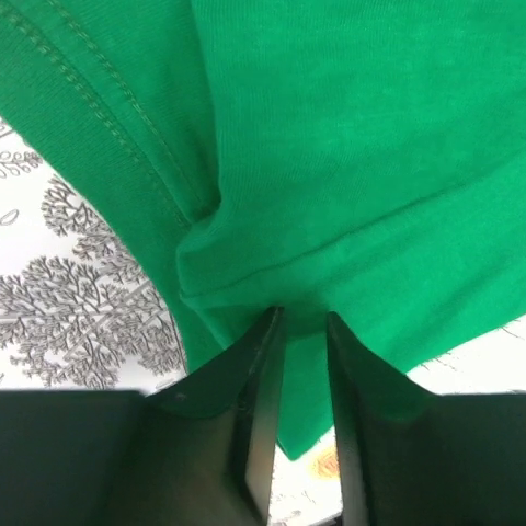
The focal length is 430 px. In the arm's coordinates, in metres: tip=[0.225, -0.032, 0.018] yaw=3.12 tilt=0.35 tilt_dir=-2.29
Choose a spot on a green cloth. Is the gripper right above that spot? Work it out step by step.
Green cloth: pixel (420, 169)
Going straight down, the gripper lands at: (301, 318)
Offset right in the image ≈ 0.038 m
Offset up in the image ≈ 0.050 m
Image right, in the arm's axes = (cos(yaw), sin(yaw)) = (cos(3.12), sin(3.12)) = (-1.000, 0.022)
Image up, in the arm's axes = (-sin(yaw), cos(yaw)) = (-0.022, -1.000)
Move = offset right × image right + offset up × image up = 0.038 × (-1.000, 0.022) + 0.050 × (-0.022, -1.000) = (-0.039, -0.049) m
Goal = tip + move = (0.225, -0.032) + (-0.039, -0.049) = (0.186, -0.081) m
Distance to move = √((-0.039)² + (-0.049)²) = 0.063 m
Lined up (within 0.02 m)? 0.063 ≥ 0.02, so no
